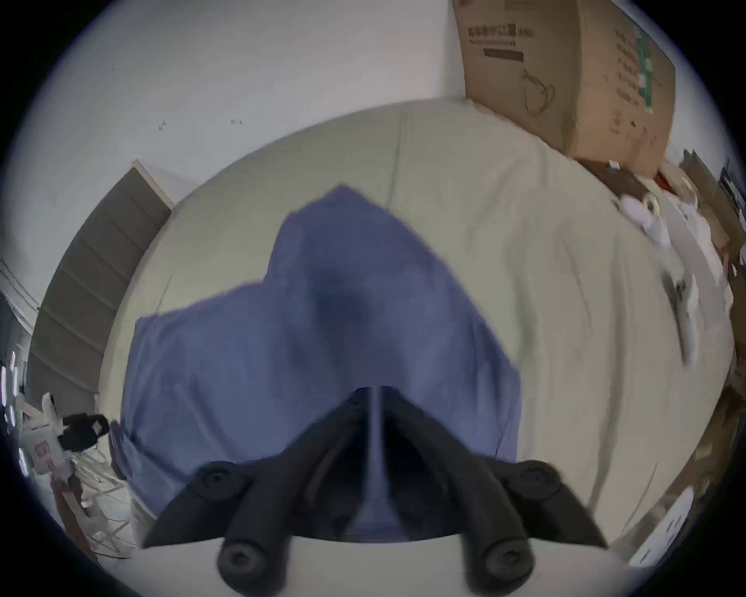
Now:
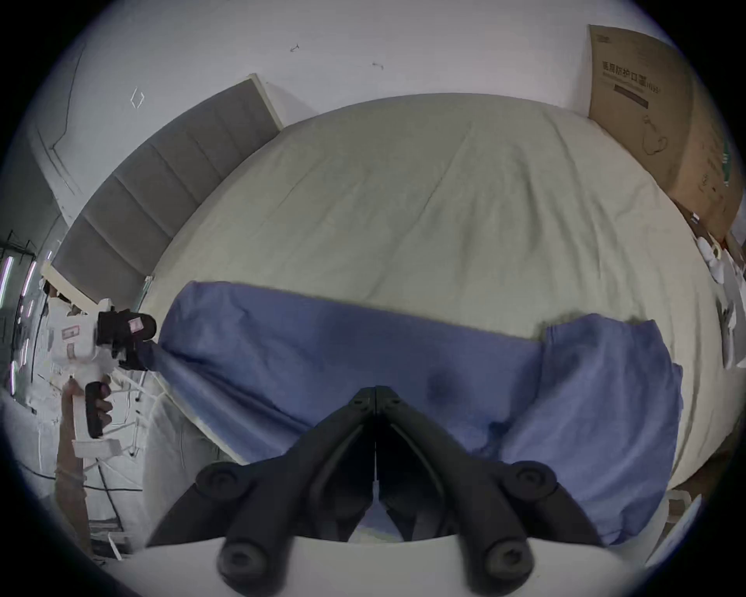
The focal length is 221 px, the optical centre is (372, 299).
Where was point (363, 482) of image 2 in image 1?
on the gripper
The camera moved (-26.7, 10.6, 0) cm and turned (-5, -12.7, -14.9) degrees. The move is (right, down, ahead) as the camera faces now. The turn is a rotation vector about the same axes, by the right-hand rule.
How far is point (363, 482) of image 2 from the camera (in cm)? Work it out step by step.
Same point in image 1: it moves with the camera, so can't triangulate
Depth by eye ~ 7.0 cm
